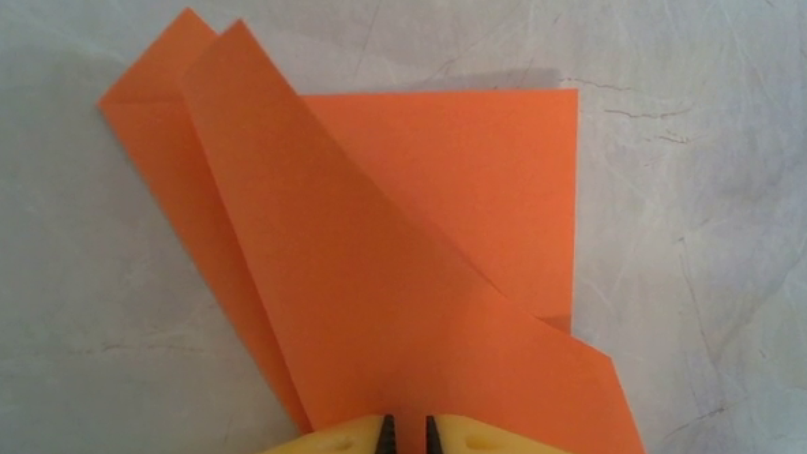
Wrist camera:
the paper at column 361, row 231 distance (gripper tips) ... 4.0 centimetres
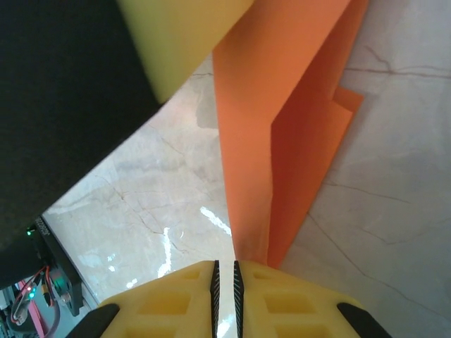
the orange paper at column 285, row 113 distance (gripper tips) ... 5.6 centimetres
